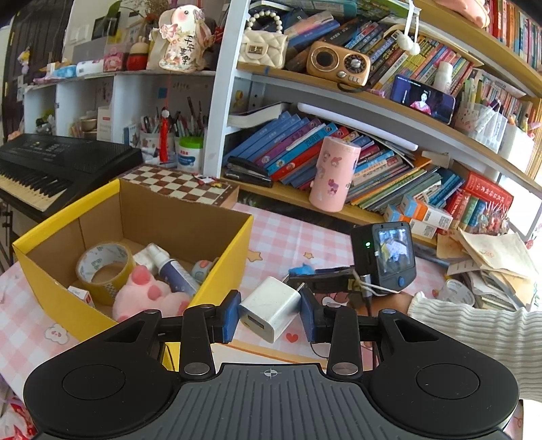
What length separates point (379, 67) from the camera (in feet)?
1.523

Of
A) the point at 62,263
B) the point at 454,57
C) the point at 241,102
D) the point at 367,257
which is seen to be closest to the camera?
the point at 367,257

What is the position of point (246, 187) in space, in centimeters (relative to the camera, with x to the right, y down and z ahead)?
(-6.4, -11.3, 61.0)

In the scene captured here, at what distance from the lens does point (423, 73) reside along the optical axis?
433 mm

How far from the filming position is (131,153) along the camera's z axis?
2.011 ft

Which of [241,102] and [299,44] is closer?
[299,44]

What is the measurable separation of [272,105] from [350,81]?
186 millimetres

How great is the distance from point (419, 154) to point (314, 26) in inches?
17.13

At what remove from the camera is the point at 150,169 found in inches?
22.53

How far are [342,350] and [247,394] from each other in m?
0.033

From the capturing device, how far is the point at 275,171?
64.1 cm

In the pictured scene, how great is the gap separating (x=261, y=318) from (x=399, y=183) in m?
0.592

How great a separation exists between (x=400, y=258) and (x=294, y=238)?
0.298m

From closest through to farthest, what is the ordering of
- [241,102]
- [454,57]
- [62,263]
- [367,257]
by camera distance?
[367,257] < [62,263] < [454,57] < [241,102]

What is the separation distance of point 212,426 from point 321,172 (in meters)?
0.553

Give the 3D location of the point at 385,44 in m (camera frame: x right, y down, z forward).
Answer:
(0.268, -0.446, 0.429)

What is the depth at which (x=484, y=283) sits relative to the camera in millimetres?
400

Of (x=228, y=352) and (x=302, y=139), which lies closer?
(x=228, y=352)

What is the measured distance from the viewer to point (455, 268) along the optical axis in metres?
0.481

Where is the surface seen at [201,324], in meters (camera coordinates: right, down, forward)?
(-0.026, 0.033, 0.084)

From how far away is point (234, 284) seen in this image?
332 millimetres

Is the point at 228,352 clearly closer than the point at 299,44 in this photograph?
Yes

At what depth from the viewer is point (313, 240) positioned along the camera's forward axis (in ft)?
1.738
